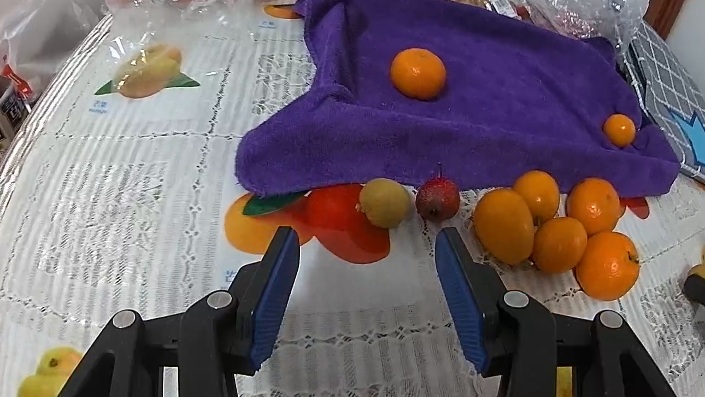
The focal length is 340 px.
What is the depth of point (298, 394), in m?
0.11
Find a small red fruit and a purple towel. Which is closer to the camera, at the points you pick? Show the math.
Small red fruit: pixel (438, 199), depth ≈ 16.9 cm
Purple towel: pixel (482, 109), depth ≈ 25.3 cm
Depths: 16.9 < 25.3
Closer: small red fruit
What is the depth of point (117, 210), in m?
0.14
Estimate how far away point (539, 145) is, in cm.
18.7
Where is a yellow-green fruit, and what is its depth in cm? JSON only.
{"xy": [384, 203], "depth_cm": 16.2}
